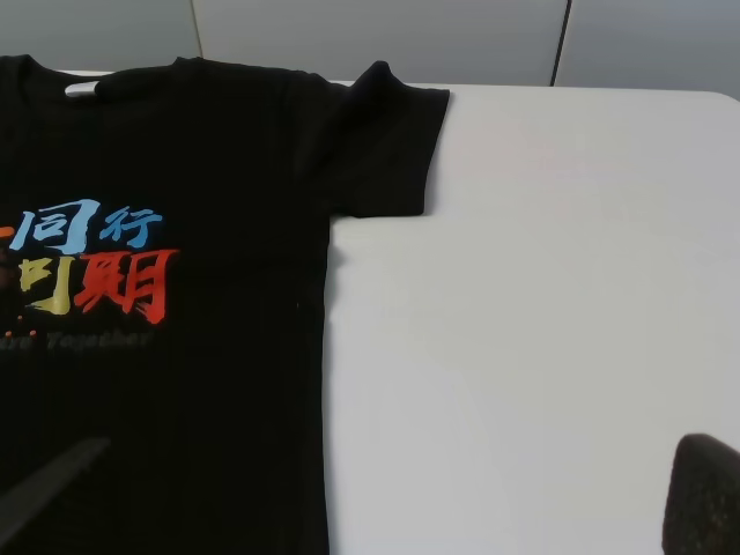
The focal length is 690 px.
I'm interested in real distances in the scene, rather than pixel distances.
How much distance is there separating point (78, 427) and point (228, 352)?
0.097 m

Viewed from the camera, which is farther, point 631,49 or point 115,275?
point 631,49

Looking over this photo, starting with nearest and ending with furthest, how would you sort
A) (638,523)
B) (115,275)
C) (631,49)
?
(638,523) → (115,275) → (631,49)

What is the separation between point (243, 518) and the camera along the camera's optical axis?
374 millimetres

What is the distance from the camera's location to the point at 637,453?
39.9 centimetres

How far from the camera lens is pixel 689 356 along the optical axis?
444 mm

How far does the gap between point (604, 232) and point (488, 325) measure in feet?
0.421

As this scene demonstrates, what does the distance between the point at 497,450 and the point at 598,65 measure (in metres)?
0.502

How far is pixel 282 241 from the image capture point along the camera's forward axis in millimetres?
514

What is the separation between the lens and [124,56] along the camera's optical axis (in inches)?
30.51

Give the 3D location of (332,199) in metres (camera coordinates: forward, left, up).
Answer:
(0.547, 0.027, 0.065)

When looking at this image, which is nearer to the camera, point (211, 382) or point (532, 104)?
point (211, 382)

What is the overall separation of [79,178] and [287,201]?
0.174 m

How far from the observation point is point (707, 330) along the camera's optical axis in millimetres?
458

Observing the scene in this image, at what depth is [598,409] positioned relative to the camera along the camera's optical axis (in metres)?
0.419

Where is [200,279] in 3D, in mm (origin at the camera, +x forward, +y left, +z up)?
(491, 117, 2)

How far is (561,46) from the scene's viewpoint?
0.733 metres

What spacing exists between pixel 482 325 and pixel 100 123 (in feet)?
1.270

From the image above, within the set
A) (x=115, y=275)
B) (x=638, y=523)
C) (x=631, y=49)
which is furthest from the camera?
(x=631, y=49)

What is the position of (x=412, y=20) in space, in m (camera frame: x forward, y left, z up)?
(0.724, -0.046, 0.271)

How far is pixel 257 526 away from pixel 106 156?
35.6cm

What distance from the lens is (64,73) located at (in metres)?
0.669

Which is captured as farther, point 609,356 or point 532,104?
point 532,104
